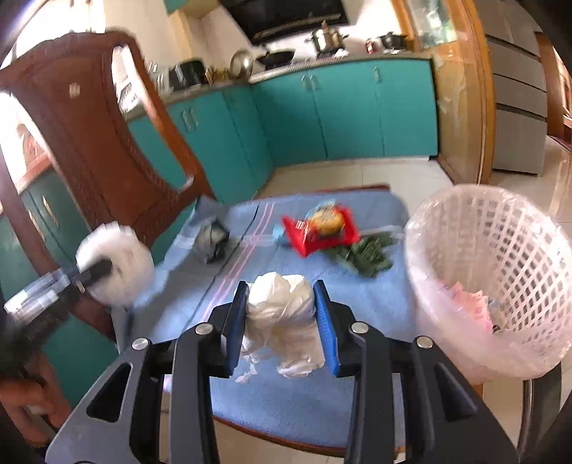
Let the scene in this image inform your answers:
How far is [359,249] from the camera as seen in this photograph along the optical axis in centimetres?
25.4

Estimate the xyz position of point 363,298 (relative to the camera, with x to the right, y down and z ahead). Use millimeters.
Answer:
(87, 72, 219)

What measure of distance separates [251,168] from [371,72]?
1.021 metres

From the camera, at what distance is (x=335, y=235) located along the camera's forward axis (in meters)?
0.267

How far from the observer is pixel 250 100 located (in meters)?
1.316

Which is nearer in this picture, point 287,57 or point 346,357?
point 346,357

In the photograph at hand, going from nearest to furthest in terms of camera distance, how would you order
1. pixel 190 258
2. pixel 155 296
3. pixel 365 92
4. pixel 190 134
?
pixel 155 296 → pixel 190 258 → pixel 190 134 → pixel 365 92

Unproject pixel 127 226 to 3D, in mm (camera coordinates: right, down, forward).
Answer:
(-264, -9, 306)

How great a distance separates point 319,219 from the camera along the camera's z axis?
28.0cm

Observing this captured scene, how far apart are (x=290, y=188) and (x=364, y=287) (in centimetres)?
124.9

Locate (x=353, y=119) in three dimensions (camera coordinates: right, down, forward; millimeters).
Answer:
(467, -757, 1283)

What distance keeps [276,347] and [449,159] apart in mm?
1524

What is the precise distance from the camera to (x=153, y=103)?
1.177 feet

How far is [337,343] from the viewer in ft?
0.227

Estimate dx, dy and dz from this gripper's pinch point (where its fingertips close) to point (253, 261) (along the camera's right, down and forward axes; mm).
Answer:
(-45, 8, 197)

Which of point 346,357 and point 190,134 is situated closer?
point 346,357

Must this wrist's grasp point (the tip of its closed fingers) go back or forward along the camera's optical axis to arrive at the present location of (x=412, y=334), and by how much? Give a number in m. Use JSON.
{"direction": "forward", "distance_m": 0.038}

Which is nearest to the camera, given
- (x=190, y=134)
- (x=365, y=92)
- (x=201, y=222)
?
(x=201, y=222)

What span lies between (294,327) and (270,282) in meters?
0.027

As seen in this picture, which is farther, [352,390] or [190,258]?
[190,258]

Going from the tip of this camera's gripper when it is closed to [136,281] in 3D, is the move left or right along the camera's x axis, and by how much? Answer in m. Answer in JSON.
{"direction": "left", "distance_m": 0.124}

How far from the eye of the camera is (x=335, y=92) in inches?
47.12

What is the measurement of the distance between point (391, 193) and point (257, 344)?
13.72 inches

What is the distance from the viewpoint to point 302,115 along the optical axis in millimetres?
1365

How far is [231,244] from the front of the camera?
38.1cm

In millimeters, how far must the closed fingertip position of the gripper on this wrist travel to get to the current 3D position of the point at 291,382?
111

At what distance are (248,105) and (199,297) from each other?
1.387 m
